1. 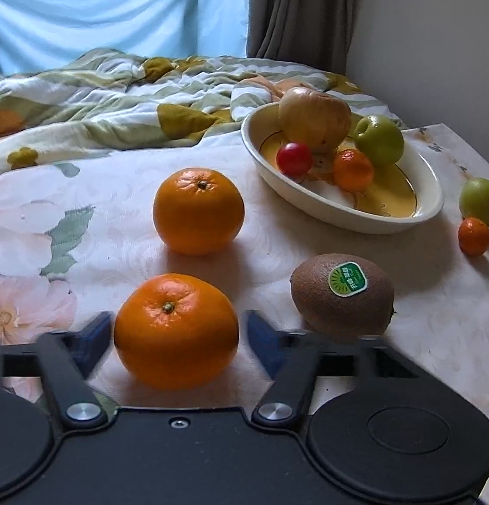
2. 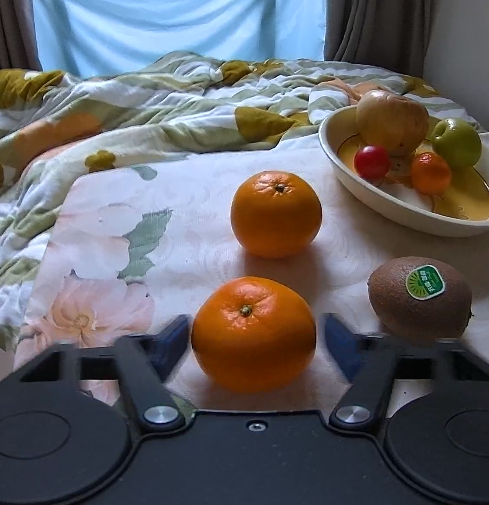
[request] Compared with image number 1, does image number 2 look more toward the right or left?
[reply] left
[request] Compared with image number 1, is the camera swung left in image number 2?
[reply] yes
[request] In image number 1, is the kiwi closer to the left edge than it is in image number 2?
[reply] yes
